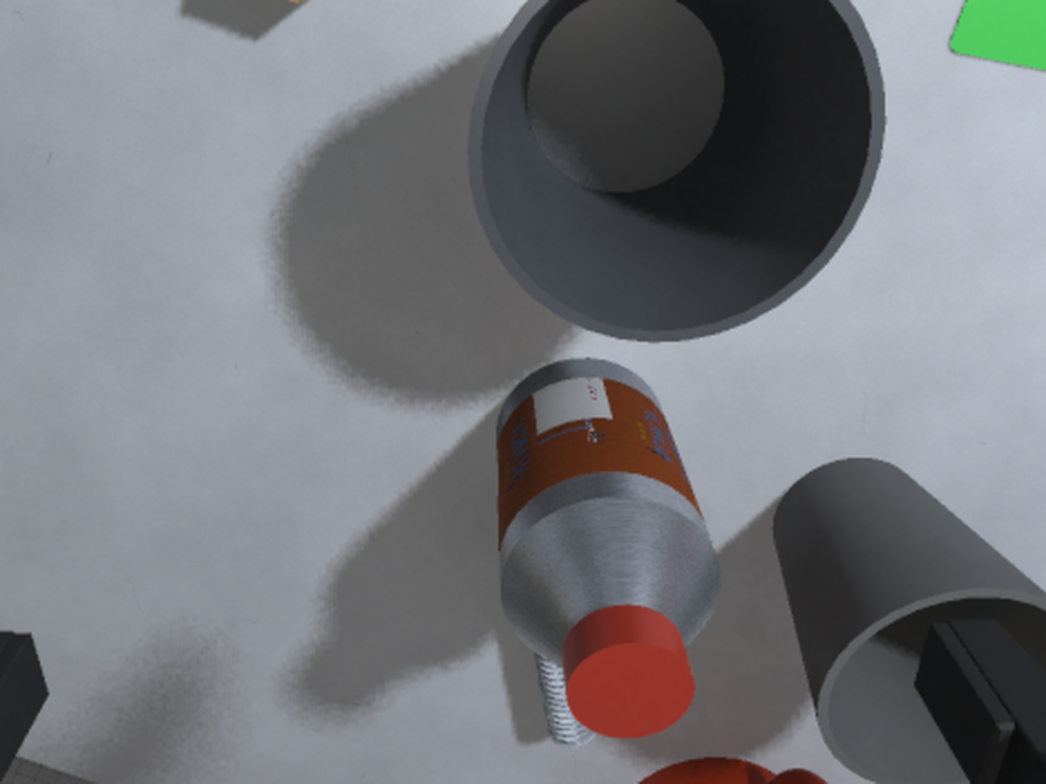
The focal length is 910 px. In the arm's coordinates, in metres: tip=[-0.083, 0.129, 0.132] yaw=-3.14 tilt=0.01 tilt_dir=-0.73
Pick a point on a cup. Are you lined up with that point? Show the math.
Cup: at (676, 132)
Spot straight below the gripper: (481, 206)
Error right in the image ≈ 0.058 m
Error up in the image ≈ 0.023 m
Image right, in the arm's axes = (cos(yaw), sin(yaw)) = (cos(-3.14), sin(-3.14)) = (-1.000, -0.002)
Image up, in the arm's axes = (-sin(yaw), cos(yaw)) = (0.002, -1.000)
Move = error right * image right + error up * image up = 0.058 * (-1.000, -0.002) + 0.023 * (0.002, -1.000) = (-0.058, -0.023) m
Target = tip + move = (-0.083, 0.129) + (-0.058, -0.023) = (-0.141, 0.106) m
Length of the move = sqrt((-0.058)^2 + (-0.023)^2) = 0.062 m
Lined up (within 0.02 m)? 0.062 >= 0.02, so no
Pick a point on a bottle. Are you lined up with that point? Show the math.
Bottle: at (602, 543)
Spot straight below the gripper: (481, 206)
Error right in the image ≈ 0.030 m
Error up in the image ≈ -0.060 m
Image right, in the arm's axes = (cos(yaw), sin(yaw)) = (cos(-3.14), sin(-3.14)) = (-1.000, -0.002)
Image up, in the arm's axes = (-sin(yaw), cos(yaw)) = (0.002, -1.000)
Move = error right * image right + error up * image up = 0.030 * (-1.000, -0.002) + (-0.060) * (0.002, -1.000) = (-0.030, 0.060) m
Target = tip + move = (-0.083, 0.129) + (-0.030, 0.060) = (-0.113, 0.189) m
Length of the move = sqrt((-0.030)^2 + 0.060^2) = 0.067 m
Lined up (within 0.02 m)? 0.067 >= 0.02, so no
